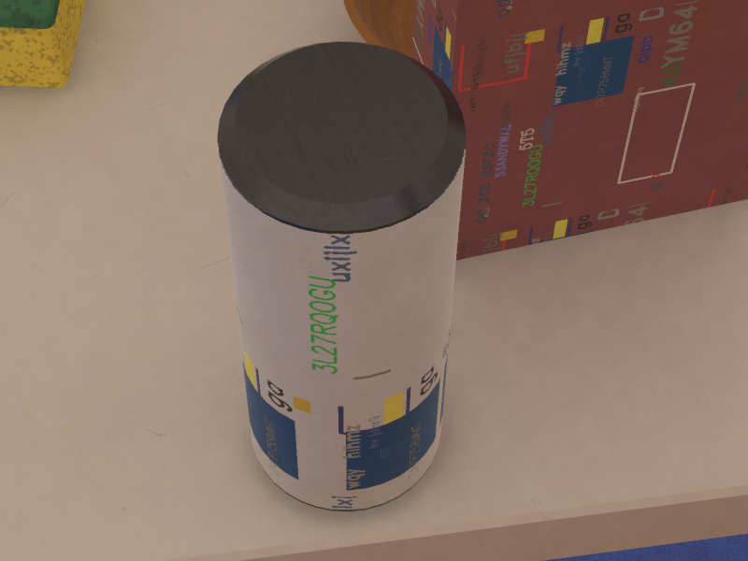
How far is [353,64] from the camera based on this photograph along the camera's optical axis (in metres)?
0.338

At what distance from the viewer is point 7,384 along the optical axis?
446mm

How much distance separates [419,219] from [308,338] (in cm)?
4.6

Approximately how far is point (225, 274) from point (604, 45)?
0.136 m

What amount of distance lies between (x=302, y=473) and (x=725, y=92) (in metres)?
0.160

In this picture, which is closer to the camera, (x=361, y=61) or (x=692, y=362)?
(x=361, y=61)

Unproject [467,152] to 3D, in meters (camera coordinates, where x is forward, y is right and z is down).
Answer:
(0.431, 0.026, -0.035)

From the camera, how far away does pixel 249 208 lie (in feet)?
1.061

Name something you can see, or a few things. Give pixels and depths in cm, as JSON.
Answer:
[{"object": "can", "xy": [343, 265], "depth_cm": 32.6}]

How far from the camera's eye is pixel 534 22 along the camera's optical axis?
394 mm

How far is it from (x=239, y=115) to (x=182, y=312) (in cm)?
14.2

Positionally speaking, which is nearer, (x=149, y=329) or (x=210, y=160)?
(x=149, y=329)

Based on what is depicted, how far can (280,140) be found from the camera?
0.325 metres

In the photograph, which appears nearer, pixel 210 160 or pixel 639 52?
pixel 639 52

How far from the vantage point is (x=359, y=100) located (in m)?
0.332

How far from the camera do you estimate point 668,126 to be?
1.460 ft

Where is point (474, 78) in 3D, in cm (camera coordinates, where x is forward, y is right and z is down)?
(40.6, 2.6, -5.3)

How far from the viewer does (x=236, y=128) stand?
0.327 meters
